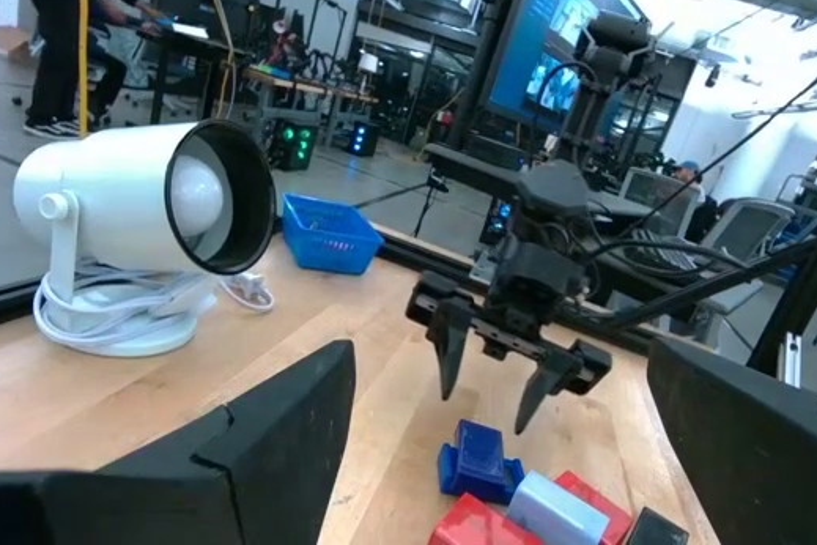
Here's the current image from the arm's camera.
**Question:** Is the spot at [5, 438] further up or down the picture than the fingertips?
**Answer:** Down.

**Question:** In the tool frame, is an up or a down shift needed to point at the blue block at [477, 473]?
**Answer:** Down.

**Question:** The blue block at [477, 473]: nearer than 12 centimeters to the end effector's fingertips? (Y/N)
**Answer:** N.

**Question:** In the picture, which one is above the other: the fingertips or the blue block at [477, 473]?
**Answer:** The fingertips.

